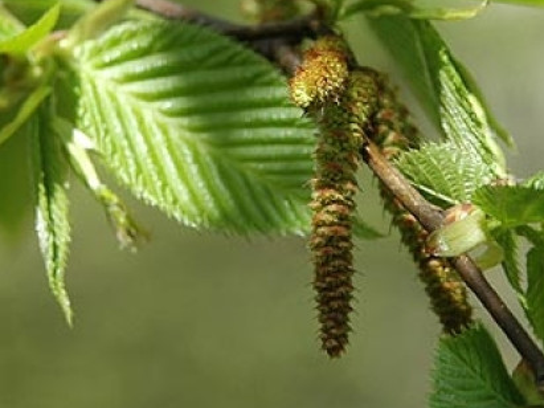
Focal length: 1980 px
**between the surface at x=37, y=103 and the yellow-green catkin at x=336, y=207 which is further from camera**
surface at x=37, y=103

**How far is the hanging catkin at x=405, y=221 from me, looking through this camera in metres? Number only.**
0.302

**How far from the camera would you say the surface at x=483, y=138 is in metres? Number only.**
0.323

**How far do you reckon the hanging catkin at x=405, y=221 is from the brown twig at x=470, y=274 in metres? Number only.**
0.018

**For this image, is the camera closer to the brown twig at x=470, y=274 or not, when compared with the green leaf at x=196, y=127?**
yes

**Give an estimate of the distance between the green leaf at x=196, y=127 and the yellow-green catkin at x=336, y=207. (Unit: metres) Number only.**
0.066

**What's the depth to the surface at x=117, y=146 in metres? Number only.**
0.344

**Compute the depth of the surface at x=219, y=35 in camera coordinates. (Unit: metres) Number only.**
0.346

